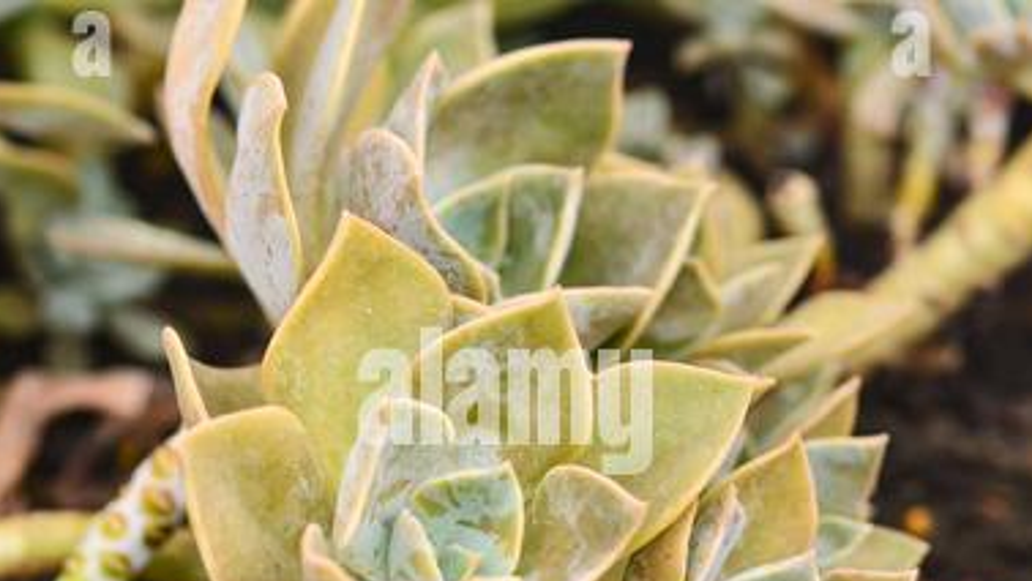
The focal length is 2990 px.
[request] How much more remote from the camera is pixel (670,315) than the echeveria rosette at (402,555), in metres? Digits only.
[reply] 0.062
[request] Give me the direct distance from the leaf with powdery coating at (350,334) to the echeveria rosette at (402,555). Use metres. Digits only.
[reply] 0.031
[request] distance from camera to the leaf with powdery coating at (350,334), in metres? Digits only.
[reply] 0.375
